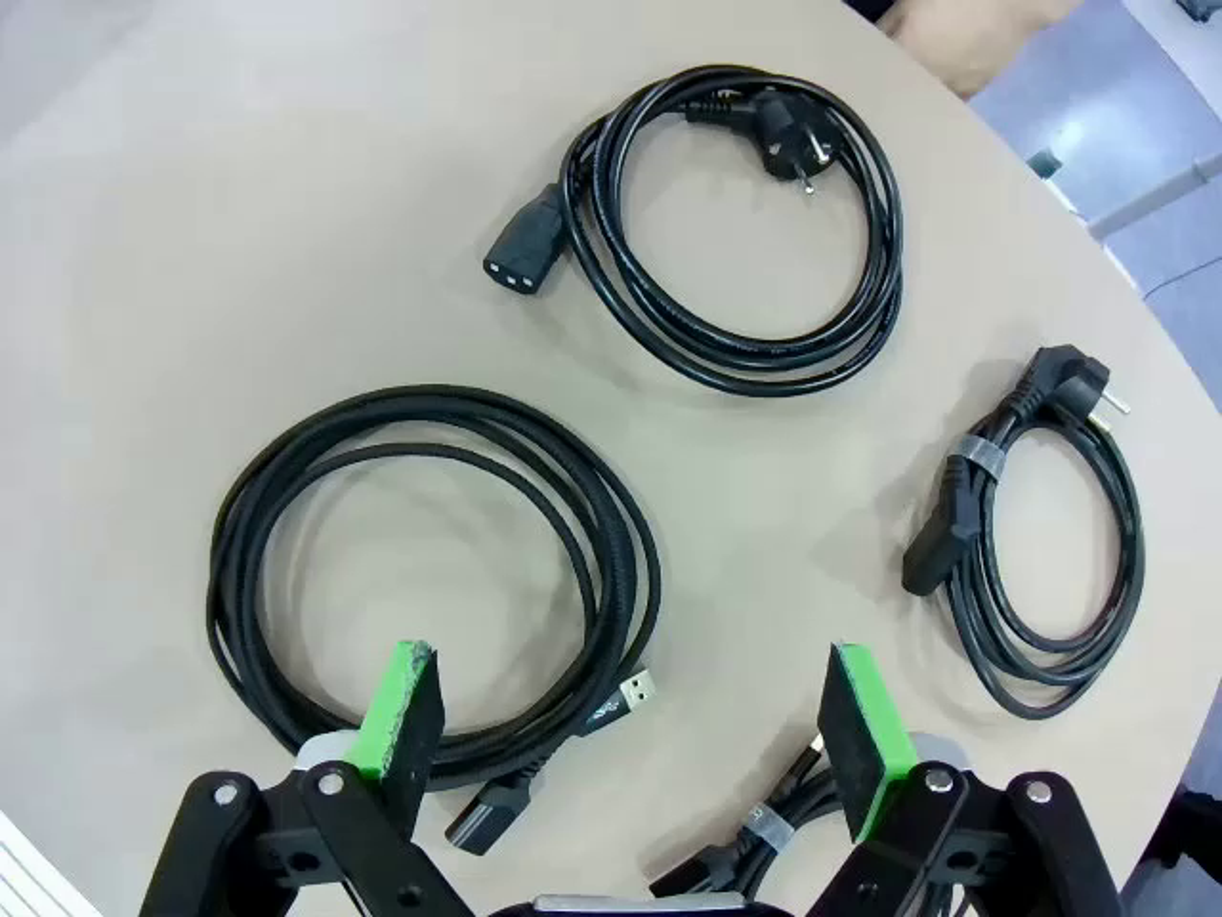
Q: Set the gripper width for the plug at (527,247): how wide is it?
A: 0.9 inches
Q: Need depth of the plug at (527,247) from the camera.
A: 9.7 inches
